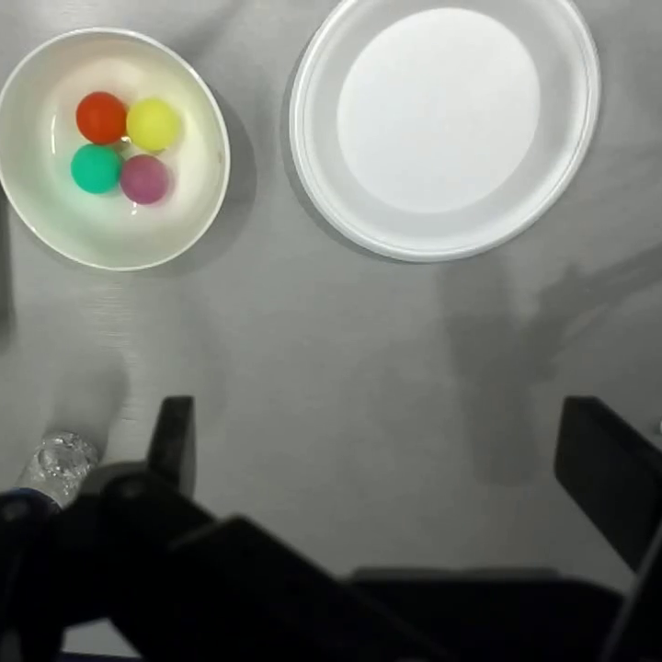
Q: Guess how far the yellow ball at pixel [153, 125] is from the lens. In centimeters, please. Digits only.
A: 51.2
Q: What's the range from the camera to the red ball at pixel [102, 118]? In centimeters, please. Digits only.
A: 51.4
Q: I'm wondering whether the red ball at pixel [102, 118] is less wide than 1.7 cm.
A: Nope
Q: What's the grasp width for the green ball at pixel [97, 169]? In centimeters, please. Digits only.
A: 3.8
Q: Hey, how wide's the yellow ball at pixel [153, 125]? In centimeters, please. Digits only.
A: 4.3
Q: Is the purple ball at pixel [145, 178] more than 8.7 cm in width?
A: Nope
